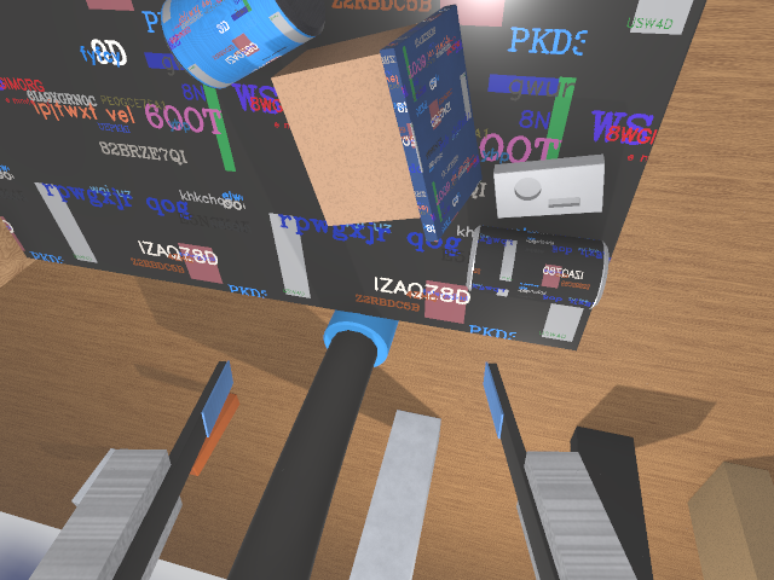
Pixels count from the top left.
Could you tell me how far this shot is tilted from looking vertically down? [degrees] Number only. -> 44
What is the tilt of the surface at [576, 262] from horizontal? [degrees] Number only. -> 52
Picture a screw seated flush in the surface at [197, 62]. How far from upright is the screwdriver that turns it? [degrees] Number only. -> 17
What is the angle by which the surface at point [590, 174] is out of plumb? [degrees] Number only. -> 90
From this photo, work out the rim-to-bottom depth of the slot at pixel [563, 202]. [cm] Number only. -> 0.5
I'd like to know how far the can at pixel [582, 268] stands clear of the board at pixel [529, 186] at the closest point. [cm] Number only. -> 1.0
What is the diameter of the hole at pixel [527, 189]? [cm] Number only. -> 2.3
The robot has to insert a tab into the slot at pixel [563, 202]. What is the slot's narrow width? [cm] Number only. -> 0.9
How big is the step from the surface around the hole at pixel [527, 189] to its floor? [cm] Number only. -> 0.7
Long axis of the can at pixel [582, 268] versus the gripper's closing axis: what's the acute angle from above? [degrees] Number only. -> 1
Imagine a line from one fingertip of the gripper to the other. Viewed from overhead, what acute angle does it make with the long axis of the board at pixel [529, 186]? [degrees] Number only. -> 14
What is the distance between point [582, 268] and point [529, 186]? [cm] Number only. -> 8.8
